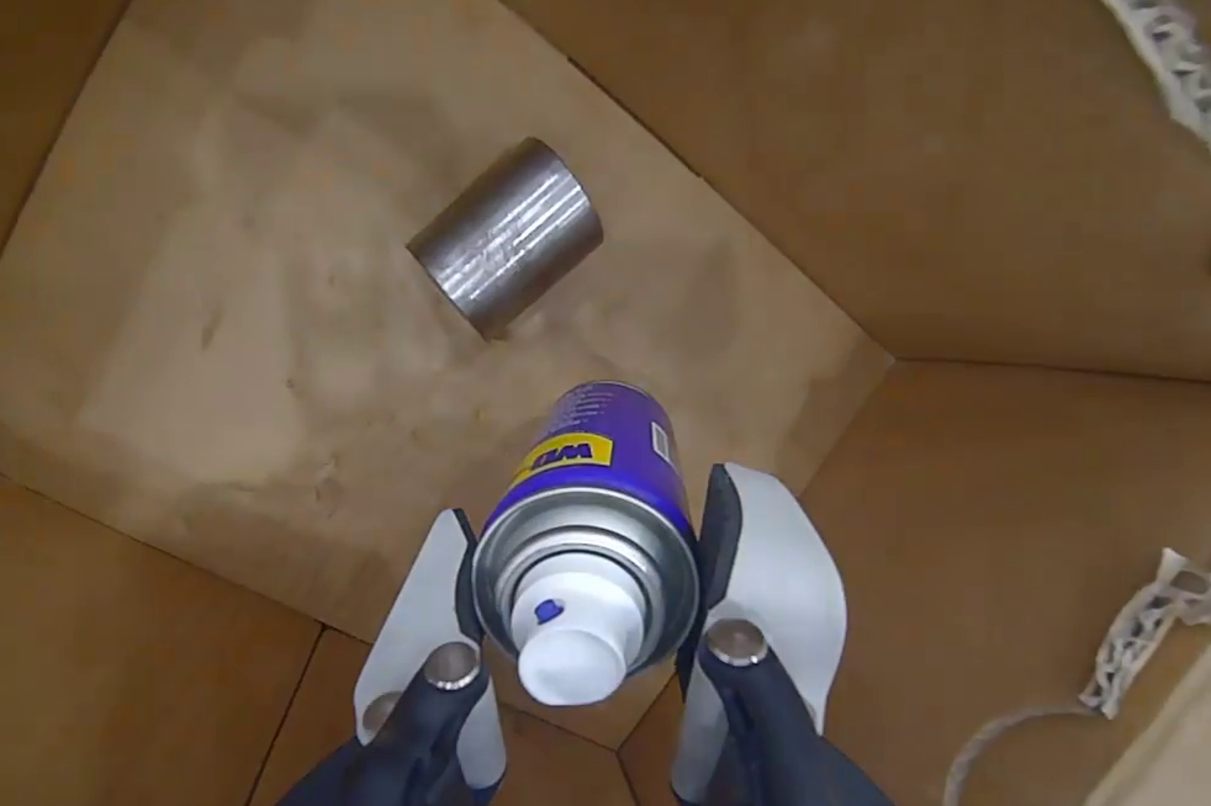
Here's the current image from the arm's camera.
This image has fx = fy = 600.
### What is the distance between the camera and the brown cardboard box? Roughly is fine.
Roughly 0.12 meters

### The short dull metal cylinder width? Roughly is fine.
Roughly 0.06 meters

